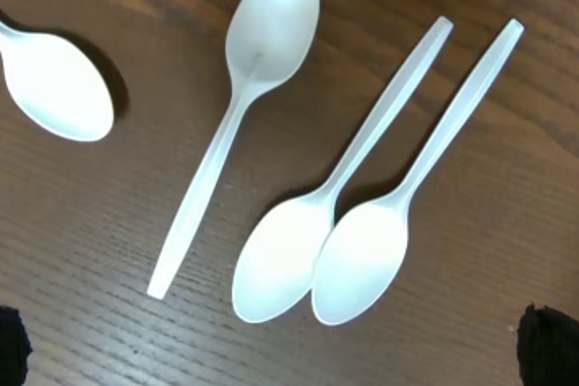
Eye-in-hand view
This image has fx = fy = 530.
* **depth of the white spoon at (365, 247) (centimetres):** 23.9
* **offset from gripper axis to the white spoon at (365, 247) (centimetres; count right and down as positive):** (+4.6, +7.3)
